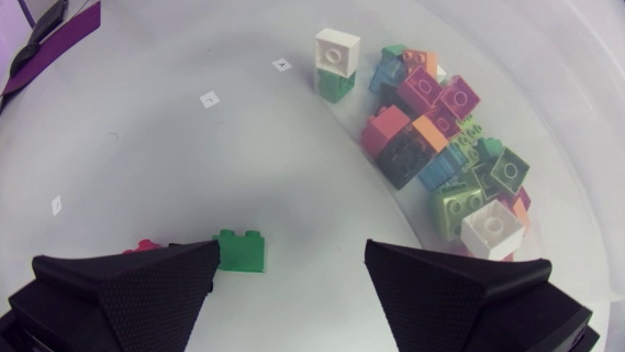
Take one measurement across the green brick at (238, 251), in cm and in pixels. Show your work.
True size ≈ 2.1 cm
Edge pixels: (238, 235), (238, 271)
Size in the image = 271 - 235 = 36 px
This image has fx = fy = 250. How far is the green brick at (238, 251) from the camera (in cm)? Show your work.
Depth = focal length * true size / size in the image = 250 * 2.1 / 36 = 14.6 cm
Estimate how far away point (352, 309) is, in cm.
15.4
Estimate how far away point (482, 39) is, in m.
0.308
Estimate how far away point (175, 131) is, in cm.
20.4
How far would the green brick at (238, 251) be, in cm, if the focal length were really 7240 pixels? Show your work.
Depth = focal length * true size / size in the image = 7240 * 2.1 / 36 = 422.3 cm
